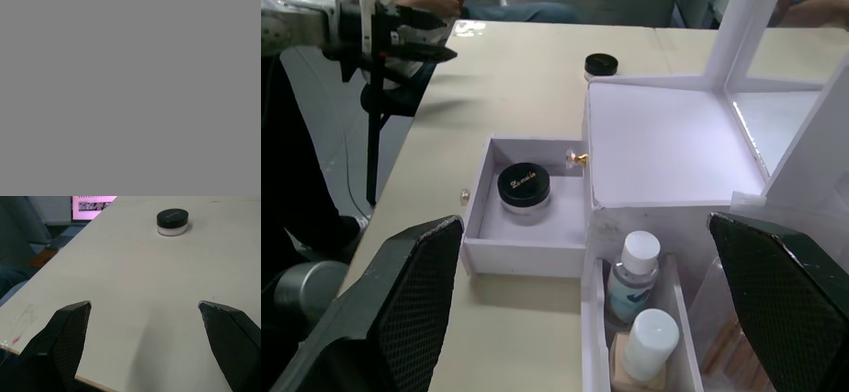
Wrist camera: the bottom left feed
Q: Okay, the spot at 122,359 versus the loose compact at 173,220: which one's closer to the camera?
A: The spot at 122,359
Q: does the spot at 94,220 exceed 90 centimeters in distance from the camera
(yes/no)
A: No
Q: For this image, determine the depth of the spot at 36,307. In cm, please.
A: 22.0 centimeters
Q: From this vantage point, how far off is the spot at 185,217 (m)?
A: 0.264 meters
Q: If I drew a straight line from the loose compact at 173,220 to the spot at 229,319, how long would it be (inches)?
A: 9.1 inches
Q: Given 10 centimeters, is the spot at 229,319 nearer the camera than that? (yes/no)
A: Yes
